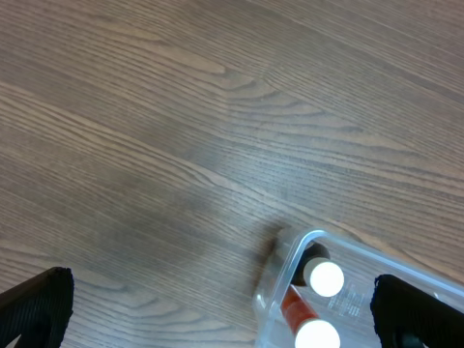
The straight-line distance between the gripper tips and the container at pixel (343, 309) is 35 cm.
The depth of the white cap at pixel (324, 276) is 26 cm.
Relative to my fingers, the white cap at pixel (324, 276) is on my right.
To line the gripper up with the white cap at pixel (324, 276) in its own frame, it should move 9 cm right and 12 cm down.
